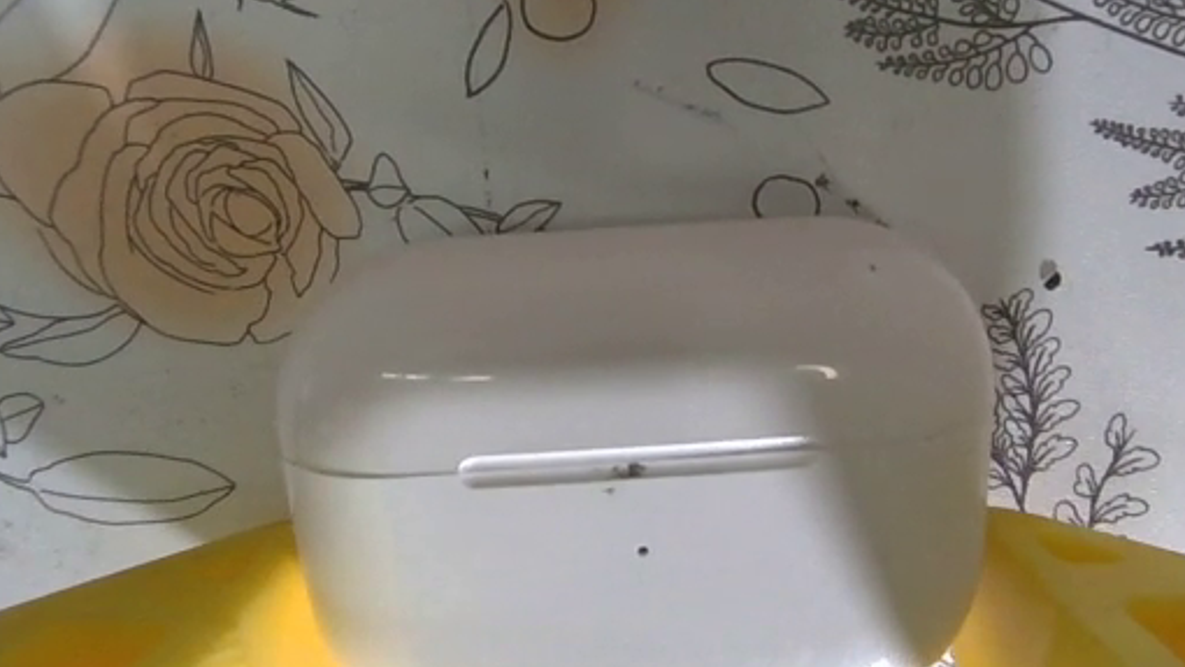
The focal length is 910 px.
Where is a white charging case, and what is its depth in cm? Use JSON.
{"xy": [637, 472], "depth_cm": 7.0}
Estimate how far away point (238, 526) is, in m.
0.093
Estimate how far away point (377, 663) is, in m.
0.075
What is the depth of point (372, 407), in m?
0.069
